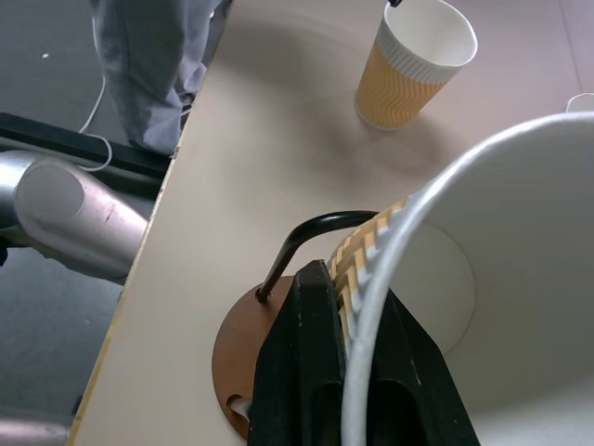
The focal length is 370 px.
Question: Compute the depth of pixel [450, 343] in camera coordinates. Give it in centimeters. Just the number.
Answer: 13.8

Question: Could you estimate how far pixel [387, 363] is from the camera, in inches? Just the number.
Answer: 2.4

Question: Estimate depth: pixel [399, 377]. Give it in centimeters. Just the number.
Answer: 5.9

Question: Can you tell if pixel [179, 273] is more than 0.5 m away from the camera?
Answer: Nope.

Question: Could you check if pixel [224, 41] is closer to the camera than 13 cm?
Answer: Nope.

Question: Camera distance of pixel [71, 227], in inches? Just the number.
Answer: 14.3

